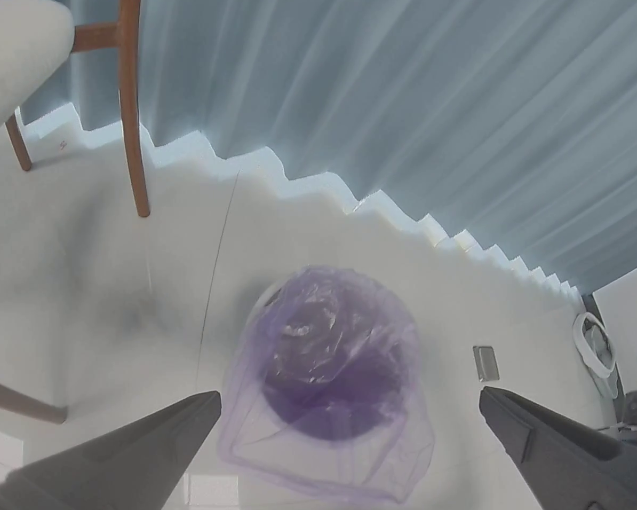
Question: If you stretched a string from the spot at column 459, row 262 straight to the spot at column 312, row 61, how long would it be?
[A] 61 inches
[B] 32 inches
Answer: B

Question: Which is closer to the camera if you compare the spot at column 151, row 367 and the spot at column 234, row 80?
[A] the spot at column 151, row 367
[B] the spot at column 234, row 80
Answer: A

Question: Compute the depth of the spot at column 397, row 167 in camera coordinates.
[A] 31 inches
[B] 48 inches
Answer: A

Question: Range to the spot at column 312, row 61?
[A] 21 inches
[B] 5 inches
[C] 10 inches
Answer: A

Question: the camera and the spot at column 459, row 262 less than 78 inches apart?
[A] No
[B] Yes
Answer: B

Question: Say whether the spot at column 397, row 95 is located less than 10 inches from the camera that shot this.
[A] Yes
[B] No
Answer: B

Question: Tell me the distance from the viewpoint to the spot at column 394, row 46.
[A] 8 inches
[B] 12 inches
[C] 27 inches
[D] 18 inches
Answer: D

